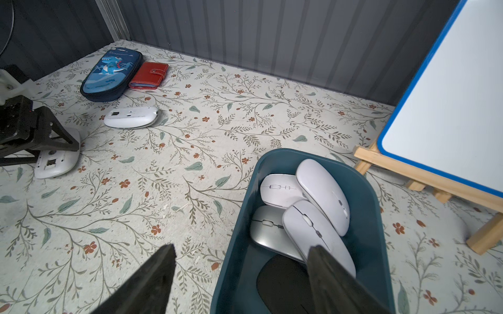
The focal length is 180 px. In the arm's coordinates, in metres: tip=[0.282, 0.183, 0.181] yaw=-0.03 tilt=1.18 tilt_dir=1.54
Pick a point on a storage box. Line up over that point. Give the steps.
Storage box: at (236, 298)
Going straight down, the gripper lands at: (241, 291)
Gap right in the picture ≈ -0.006 m
Gap up in the picture ≈ -0.007 m
Picture right, in the arm's axes = (cos(yaw), sin(yaw)) = (cos(-0.03), sin(-0.03)) = (1.000, -0.030)
Picture up, in the arm's axes = (-sin(yaw), cos(yaw)) = (0.030, 1.000)
Move = gap right × picture right + gap up × picture up = -0.006 × (1.000, -0.030) + (-0.007) × (0.030, 1.000) = (-0.006, -0.007) m
Goal = tip + move = (0.282, 0.183) + (-0.006, -0.007) = (0.276, 0.176) m
Length of the move = √((-0.006)² + (-0.007)²) = 0.009 m
Lined up to begin with (within 0.02 m)? 0.009 < 0.02, so yes
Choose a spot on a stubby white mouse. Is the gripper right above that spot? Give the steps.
Stubby white mouse: at (280, 188)
Going straight down, the gripper lands at: (241, 291)
Gap right in the picture ≈ 0.058 m
Gap up in the picture ≈ 0.123 m
Picture right, in the arm's axes = (cos(yaw), sin(yaw)) = (cos(-0.03), sin(-0.03)) = (1.000, -0.030)
Picture up, in the arm's axes = (-sin(yaw), cos(yaw)) = (0.030, 1.000)
Move = gap right × picture right + gap up × picture up = 0.058 × (1.000, -0.030) + 0.123 × (0.030, 1.000) = (0.062, 0.121) m
Goal = tip + move = (0.282, 0.183) + (0.062, 0.121) = (0.344, 0.304) m
Length of the move = √(0.062² + 0.121²) = 0.136 m
Lined up (within 0.02 m)? 0.136 ≥ 0.02, so no
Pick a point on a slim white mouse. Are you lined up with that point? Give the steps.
Slim white mouse: at (322, 190)
Going straight down, the gripper lands at: (241, 291)
Gap right in the picture ≈ 0.109 m
Gap up in the picture ≈ 0.102 m
Picture right, in the arm's axes = (cos(yaw), sin(yaw)) = (cos(-0.03), sin(-0.03)) = (1.000, -0.030)
Picture up, in the arm's axes = (-sin(yaw), cos(yaw)) = (0.030, 1.000)
Move = gap right × picture right + gap up × picture up = 0.109 × (1.000, -0.030) + 0.102 × (0.030, 1.000) = (0.112, 0.099) m
Goal = tip + move = (0.282, 0.183) + (0.112, 0.099) = (0.394, 0.282) m
Length of the move = √(0.112² + 0.099²) = 0.149 m
Lined up (within 0.02 m)? 0.149 ≥ 0.02, so no
